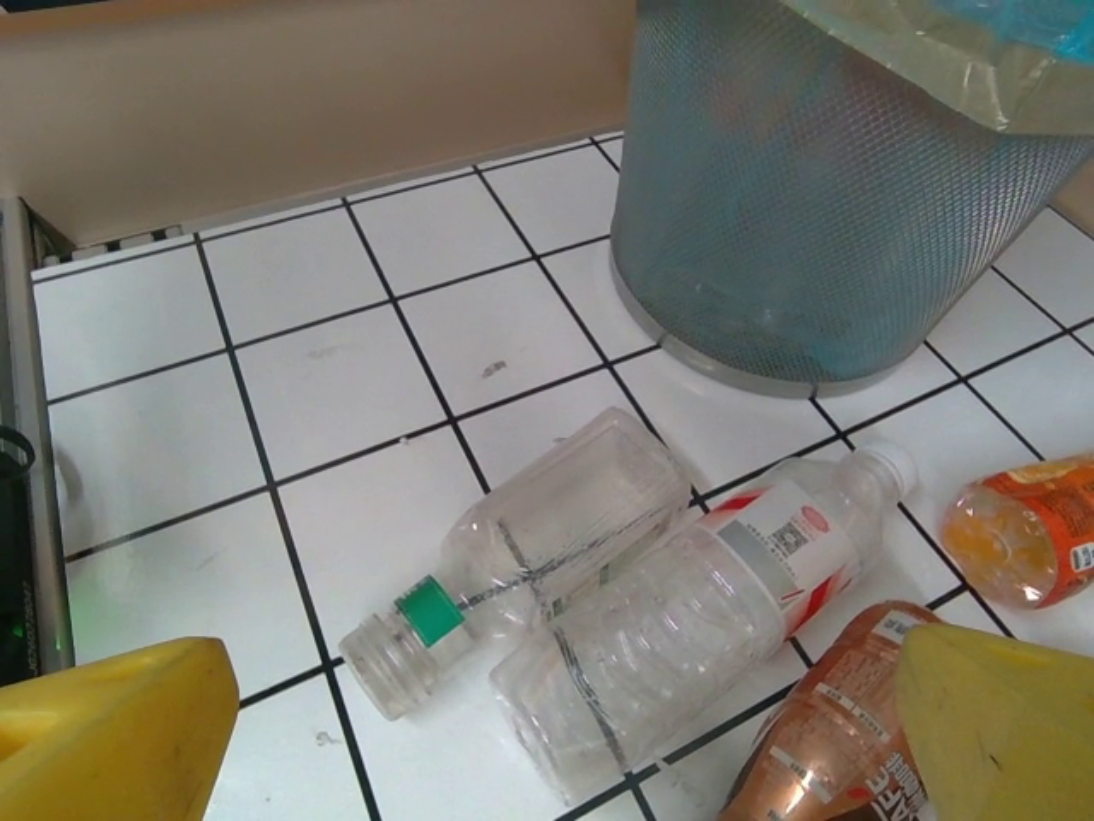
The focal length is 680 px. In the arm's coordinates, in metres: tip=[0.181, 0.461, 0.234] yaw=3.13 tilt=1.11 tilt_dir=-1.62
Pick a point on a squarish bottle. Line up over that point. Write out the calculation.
Squarish bottle: pixel (547, 532)
Where the gripper would land: below the image
Offset right in the image ≈ 0.010 m
Offset up in the image ≈ 0.105 m
Image right, in the arm's axes = (cos(yaw), sin(yaw)) = (cos(3.13), sin(3.13)) = (-1.000, 0.012)
Image up, in the arm's axes = (-sin(yaw), cos(yaw)) = (-0.012, -1.000)
Move = offset right * image right + offset up * image up = 0.010 * (-1.000, 0.012) + 0.105 * (-0.012, -1.000) = (-0.011, -0.105) m
New position = tip + move = (0.181, 0.461) + (-0.011, -0.105) = (0.170, 0.356) m
Distance to move = sqrt((-0.011)^2 + (-0.105)^2) = 0.106 m
Lined up to begin with (within 0.02 m)? 0.106 >= 0.02, so no
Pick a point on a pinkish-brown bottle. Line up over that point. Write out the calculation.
Pinkish-brown bottle: pixel (821, 727)
Where the gripper would land: below the image
Offset right in the image ≈ 0.113 m
Offset up in the image ≈ 0.030 m
Image right, in the arm's axes = (cos(yaw), sin(yaw)) = (cos(3.13), sin(3.13)) = (-1.000, 0.012)
Image up, in the arm's axes = (-sin(yaw), cos(yaw)) = (-0.012, -1.000)
Move = offset right * image right + offset up * image up = 0.113 * (-1.000, 0.012) + 0.030 * (-0.012, -1.000) = (-0.113, -0.029) m
New position = tip + move = (0.181, 0.461) + (-0.113, -0.029) = (0.068, 0.432) m
Distance to move = sqrt((-0.113)^2 + (-0.029)^2) = 0.117 m
Lined up to begin with (within 0.02 m)? 0.117 >= 0.02, so no
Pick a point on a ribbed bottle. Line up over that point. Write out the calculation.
Ribbed bottle: pixel (684, 650)
Where the gripper would land: below the image
Offset right in the image ≈ 0.062 m
Offset up in the image ≈ 0.057 m
Image right, in the arm's axes = (cos(yaw), sin(yaw)) = (cos(3.13), sin(3.13)) = (-1.000, 0.012)
Image up, in the arm's axes = (-sin(yaw), cos(yaw)) = (-0.012, -1.000)
Move = offset right * image right + offset up * image up = 0.062 * (-1.000, 0.012) + 0.057 * (-0.012, -1.000) = (-0.063, -0.056) m
New position = tip + move = (0.181, 0.461) + (-0.063, -0.056) = (0.118, 0.405) m
Distance to move = sqrt((-0.063)^2 + (-0.056)^2) = 0.084 m
Lined up to begin with (within 0.02 m)? 0.084 >= 0.02, so no
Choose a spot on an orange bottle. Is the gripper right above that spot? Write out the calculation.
Orange bottle: pixel (1026, 532)
Where the gripper would land: below the image
Offset right in the image ≈ 0.226 m
Offset up in the image ≈ 0.111 m
Image right, in the arm's axes = (cos(yaw), sin(yaw)) = (cos(3.13), sin(3.13)) = (-1.000, 0.012)
Image up, in the arm's axes = (-sin(yaw), cos(yaw)) = (-0.012, -1.000)
Move = offset right * image right + offset up * image up = 0.226 * (-1.000, 0.012) + 0.111 * (-0.012, -1.000) = (-0.227, -0.108) m
New position = tip + move = (0.181, 0.461) + (-0.227, -0.108) = (-0.046, 0.353) m
Distance to move = sqrt((-0.227)^2 + (-0.108)^2) = 0.251 m
Lined up (within 0.02 m)? 0.251 >= 0.02, so no
